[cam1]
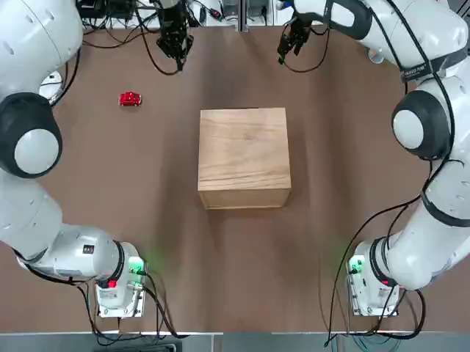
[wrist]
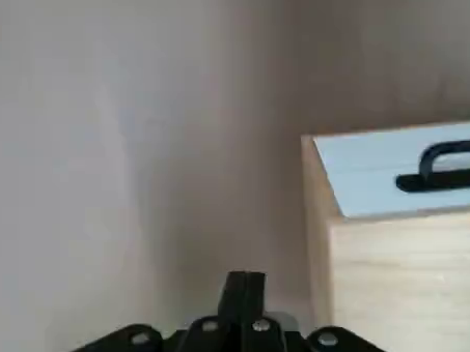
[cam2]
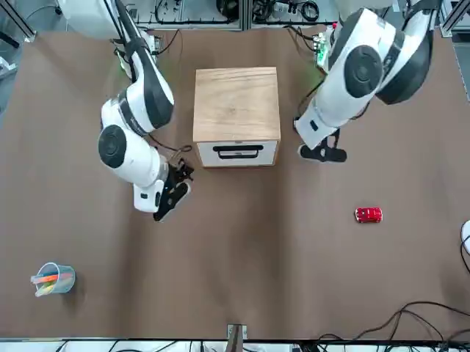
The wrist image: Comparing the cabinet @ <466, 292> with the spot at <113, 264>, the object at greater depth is the spot at <113, 264>.
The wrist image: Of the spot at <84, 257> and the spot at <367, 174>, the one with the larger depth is the spot at <84, 257>.
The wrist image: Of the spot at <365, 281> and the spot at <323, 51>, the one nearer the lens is the spot at <365, 281>.
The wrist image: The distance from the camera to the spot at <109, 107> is 19 in.
